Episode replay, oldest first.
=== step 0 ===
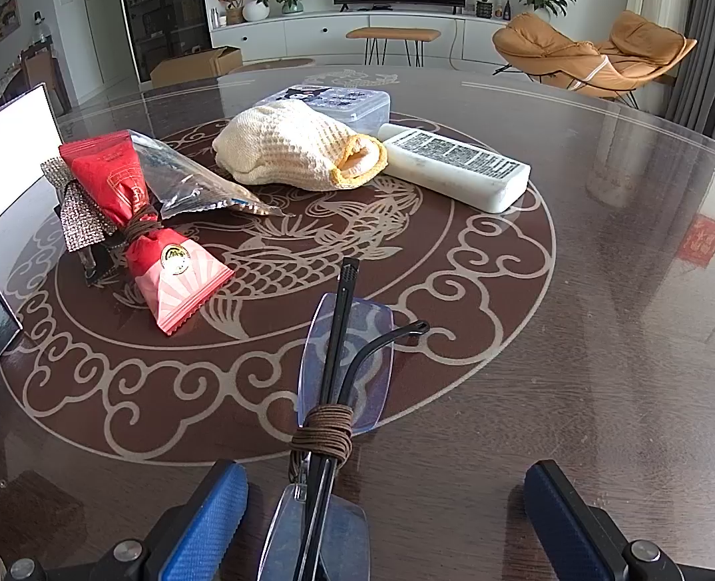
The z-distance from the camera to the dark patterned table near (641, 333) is 155 millimeters.
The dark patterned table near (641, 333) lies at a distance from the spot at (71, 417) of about 257 millimeters.
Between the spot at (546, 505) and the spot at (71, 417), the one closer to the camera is the spot at (546, 505).
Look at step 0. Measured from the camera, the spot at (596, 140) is 322 millimeters away.
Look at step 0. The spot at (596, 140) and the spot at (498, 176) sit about 194 millimeters from each other.
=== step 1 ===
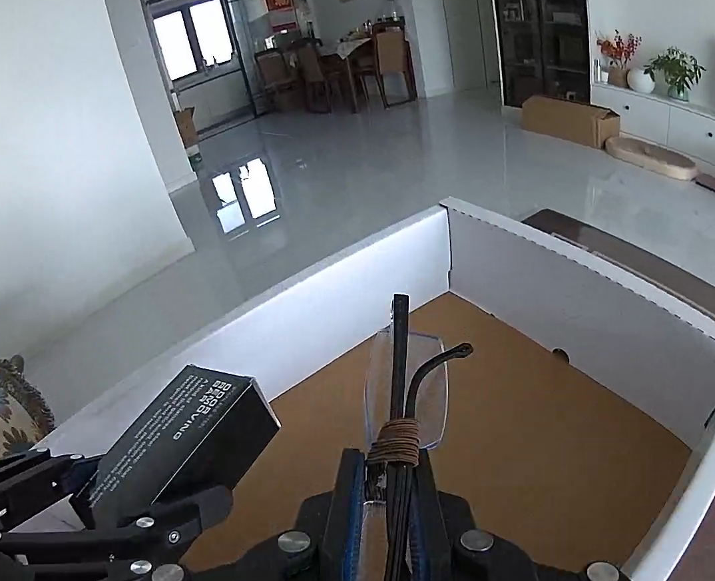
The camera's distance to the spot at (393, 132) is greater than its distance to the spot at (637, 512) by 2917 millimeters.
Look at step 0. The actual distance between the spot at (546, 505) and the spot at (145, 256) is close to 181 millimeters.
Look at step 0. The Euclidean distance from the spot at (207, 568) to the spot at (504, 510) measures 88 millimeters.
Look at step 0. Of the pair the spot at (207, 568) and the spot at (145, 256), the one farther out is the spot at (145, 256).
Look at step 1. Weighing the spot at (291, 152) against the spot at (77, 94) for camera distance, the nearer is the spot at (77, 94).
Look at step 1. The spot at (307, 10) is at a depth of 4545 millimeters.
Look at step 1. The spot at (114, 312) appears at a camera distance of 1937 millimeters.
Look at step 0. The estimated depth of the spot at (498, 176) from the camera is 218 millimeters.
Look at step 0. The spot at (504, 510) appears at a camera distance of 107 millimeters.
